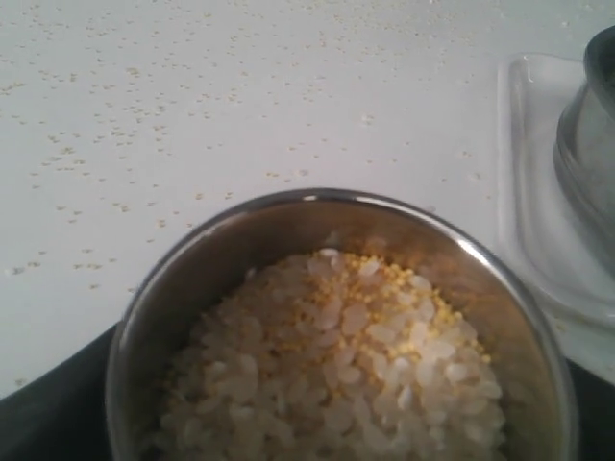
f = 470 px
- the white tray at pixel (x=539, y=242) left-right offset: right: 9.3 centimeters
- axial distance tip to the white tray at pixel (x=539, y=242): 7.5 centimeters
